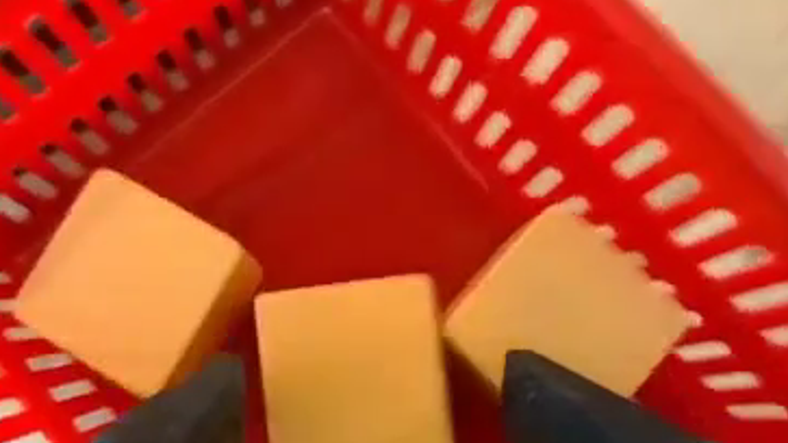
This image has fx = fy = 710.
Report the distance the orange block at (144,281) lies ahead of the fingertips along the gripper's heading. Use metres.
The axial distance from the jaws to the orange block at (144,281) is 0.013 metres.
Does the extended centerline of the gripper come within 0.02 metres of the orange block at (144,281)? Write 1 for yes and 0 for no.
0
